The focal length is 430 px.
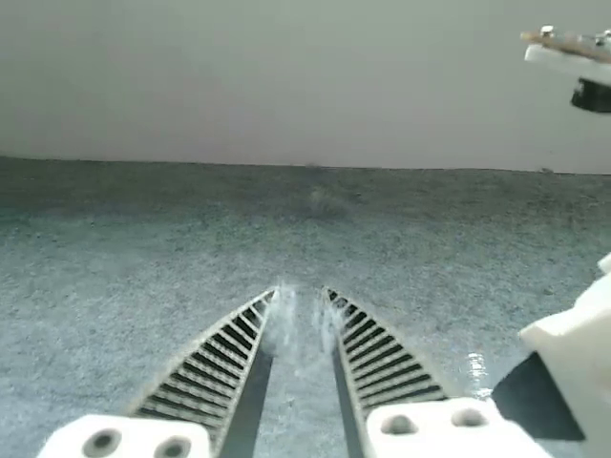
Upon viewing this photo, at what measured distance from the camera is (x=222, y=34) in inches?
16.22

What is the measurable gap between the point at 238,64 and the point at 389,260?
24.6 cm

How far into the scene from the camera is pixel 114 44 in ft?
1.393

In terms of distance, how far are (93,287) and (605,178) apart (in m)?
0.489

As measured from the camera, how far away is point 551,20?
385mm

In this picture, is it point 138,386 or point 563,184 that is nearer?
point 138,386

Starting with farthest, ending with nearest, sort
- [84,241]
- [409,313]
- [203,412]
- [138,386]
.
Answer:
1. [84,241]
2. [409,313]
3. [138,386]
4. [203,412]

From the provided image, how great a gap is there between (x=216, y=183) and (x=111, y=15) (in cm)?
18.4

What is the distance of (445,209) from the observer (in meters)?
0.403

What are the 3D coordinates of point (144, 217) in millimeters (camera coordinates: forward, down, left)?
(409, -10, 152)

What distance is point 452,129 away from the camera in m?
0.451

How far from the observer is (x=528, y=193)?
422 millimetres

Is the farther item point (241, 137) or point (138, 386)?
point (241, 137)

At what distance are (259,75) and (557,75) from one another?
287mm

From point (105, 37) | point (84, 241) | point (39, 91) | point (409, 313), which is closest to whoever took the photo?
point (409, 313)

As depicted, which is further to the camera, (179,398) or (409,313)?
(409,313)

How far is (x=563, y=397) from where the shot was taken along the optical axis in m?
0.115

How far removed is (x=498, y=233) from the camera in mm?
371

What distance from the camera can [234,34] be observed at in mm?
411

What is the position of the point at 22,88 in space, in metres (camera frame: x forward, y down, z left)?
(0.460, -0.148, 0.302)

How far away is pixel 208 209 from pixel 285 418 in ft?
0.760

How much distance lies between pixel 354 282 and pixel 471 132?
233mm

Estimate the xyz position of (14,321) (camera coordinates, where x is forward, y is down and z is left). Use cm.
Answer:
(30.3, 6.6, 20.4)
